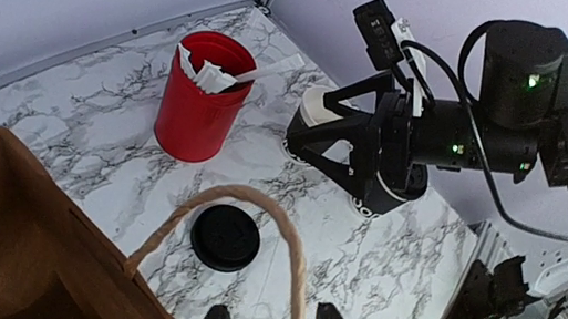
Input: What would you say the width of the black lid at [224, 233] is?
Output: 8.7 centimetres
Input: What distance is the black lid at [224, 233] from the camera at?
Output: 45.2 centimetres
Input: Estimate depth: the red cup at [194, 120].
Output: 45.1 centimetres
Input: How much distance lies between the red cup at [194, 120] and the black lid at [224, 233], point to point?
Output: 14.5 centimetres
